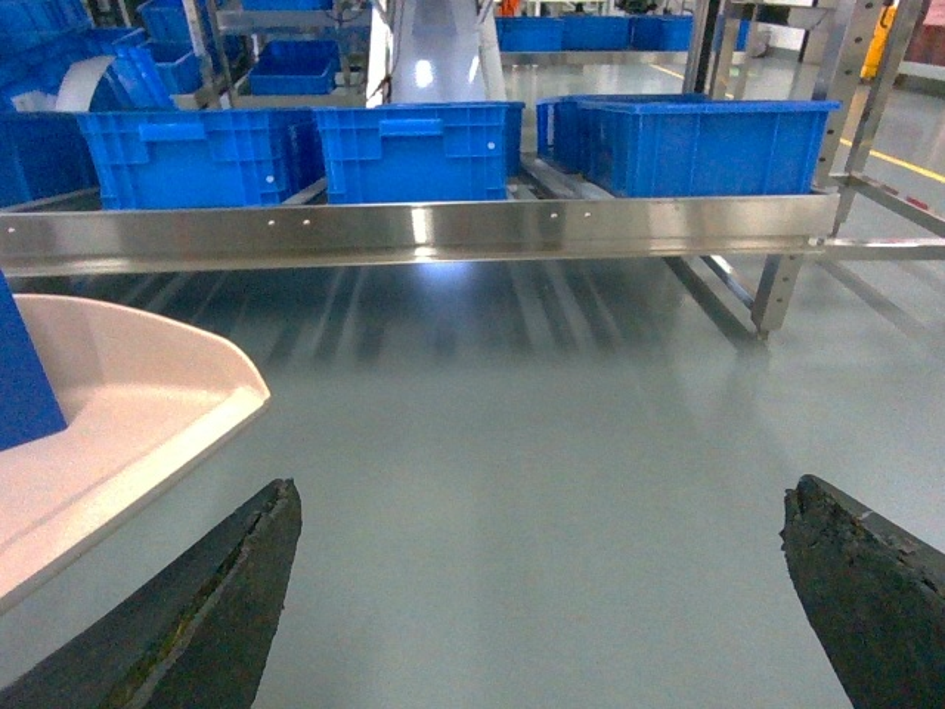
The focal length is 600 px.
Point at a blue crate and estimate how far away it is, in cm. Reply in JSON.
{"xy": [684, 148], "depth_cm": 99.9}
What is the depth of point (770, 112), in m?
0.96
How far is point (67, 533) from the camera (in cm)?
22.7
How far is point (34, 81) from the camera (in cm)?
132.9
